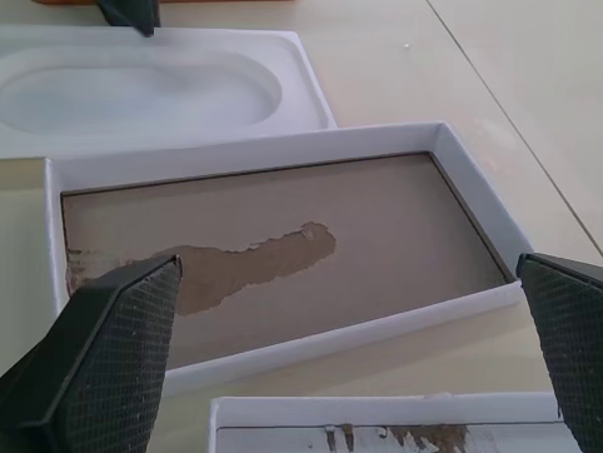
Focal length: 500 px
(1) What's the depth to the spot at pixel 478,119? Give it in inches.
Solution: Approx. 12.0 in
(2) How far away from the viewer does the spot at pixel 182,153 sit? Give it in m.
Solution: Approx. 0.221 m
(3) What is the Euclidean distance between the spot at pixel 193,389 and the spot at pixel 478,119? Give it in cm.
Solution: Approx. 23.6 cm
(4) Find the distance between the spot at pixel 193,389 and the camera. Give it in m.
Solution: Approx. 0.163 m
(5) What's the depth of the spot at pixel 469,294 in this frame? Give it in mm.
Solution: Approx. 206 mm
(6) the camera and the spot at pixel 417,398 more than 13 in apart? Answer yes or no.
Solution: No
